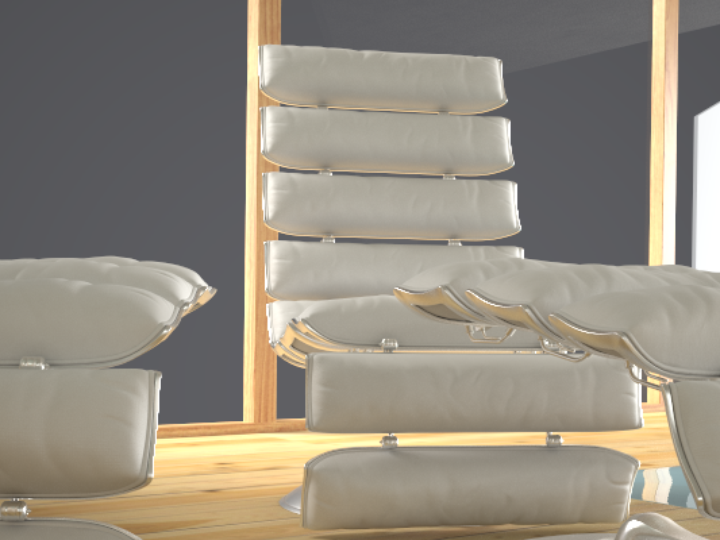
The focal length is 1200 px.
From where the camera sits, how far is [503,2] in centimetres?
435

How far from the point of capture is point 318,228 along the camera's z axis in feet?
8.44

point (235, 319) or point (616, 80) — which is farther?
point (616, 80)

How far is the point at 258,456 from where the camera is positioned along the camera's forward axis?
120 inches

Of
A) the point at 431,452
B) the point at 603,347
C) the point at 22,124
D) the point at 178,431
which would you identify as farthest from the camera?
the point at 178,431

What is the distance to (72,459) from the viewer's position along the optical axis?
1173 mm

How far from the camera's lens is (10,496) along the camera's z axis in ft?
3.99

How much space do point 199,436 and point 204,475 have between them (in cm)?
89

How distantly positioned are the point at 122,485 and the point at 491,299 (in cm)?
46

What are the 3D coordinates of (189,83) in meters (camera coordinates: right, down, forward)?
(-0.51, -0.55, 3.60)

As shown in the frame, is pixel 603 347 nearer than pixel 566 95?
Yes

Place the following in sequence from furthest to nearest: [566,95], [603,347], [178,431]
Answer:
[566,95], [178,431], [603,347]

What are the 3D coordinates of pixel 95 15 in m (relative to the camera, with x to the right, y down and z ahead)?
(-0.75, -0.72, 3.43)

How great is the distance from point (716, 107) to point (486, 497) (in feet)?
11.6

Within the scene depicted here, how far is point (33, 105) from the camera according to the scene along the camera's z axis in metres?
3.32

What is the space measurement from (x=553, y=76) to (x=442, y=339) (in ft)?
8.84

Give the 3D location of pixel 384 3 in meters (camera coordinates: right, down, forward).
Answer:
(0.08, -0.89, 4.03)

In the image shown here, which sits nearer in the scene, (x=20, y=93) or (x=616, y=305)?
(x=616, y=305)

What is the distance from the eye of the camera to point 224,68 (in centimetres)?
367

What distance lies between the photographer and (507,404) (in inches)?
75.0

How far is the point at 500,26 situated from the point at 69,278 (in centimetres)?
312

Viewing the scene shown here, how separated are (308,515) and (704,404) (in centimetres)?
95

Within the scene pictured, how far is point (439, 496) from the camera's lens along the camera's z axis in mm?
1902
